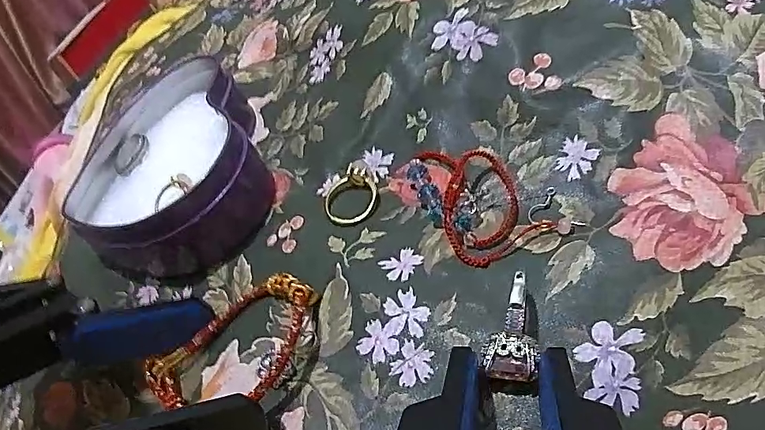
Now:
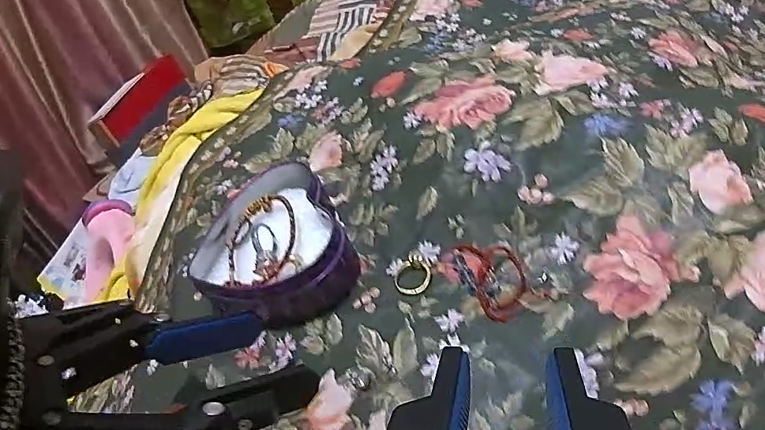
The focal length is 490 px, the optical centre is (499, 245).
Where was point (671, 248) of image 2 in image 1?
[738, 165]
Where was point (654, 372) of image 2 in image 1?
[732, 364]
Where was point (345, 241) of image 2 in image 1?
[249, 152]
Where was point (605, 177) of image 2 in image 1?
[636, 58]
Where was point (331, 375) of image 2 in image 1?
[234, 348]
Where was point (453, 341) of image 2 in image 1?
[407, 300]
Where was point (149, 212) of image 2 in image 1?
[77, 142]
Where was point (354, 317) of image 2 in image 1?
[267, 260]
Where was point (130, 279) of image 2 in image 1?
[55, 221]
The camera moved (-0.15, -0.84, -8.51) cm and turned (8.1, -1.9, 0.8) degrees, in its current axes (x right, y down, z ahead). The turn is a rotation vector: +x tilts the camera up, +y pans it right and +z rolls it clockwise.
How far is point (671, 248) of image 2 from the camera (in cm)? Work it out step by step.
In image 1: (738, 165)
Lens distortion: too large to triangulate
Depth ≈ 23.0 cm
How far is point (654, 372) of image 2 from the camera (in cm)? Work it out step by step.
In image 1: (732, 364)
Lens distortion: too large to triangulate
Depth ≈ 18.2 cm
